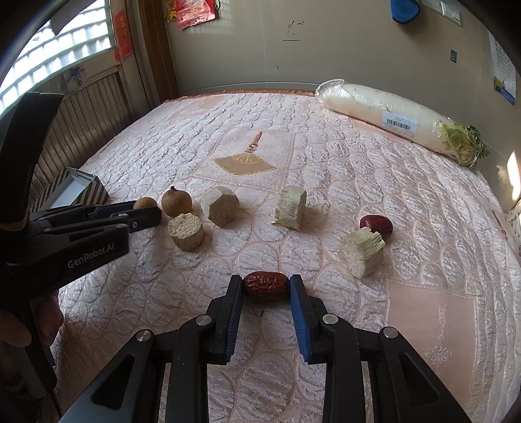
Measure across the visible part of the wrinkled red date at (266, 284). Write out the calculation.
True span ≈ 1.9 cm
Endpoints: (266, 271), (266, 302)
Apparent span = 302 - 271 = 31 px
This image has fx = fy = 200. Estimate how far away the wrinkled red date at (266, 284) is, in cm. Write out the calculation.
Depth = focal length × true span / apparent span = 200 × 1.9 / 31 = 12.3 cm
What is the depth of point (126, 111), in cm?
48.3
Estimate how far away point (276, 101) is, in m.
0.36
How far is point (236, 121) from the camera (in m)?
0.30
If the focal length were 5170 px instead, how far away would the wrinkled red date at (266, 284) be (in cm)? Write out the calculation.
Depth = focal length × true span / apparent span = 5170 × 1.9 / 31 = 316.9 cm
